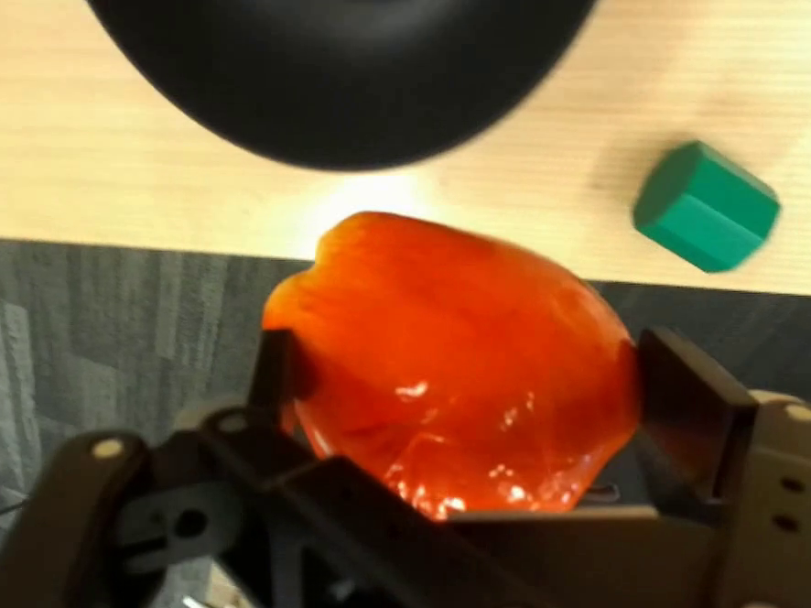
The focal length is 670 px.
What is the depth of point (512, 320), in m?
0.141
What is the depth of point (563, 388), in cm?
13.9
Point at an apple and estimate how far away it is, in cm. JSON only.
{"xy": [450, 357], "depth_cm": 13.6}
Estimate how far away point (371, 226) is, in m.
0.163
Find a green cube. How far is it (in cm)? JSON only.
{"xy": [709, 210], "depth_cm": 25.6}
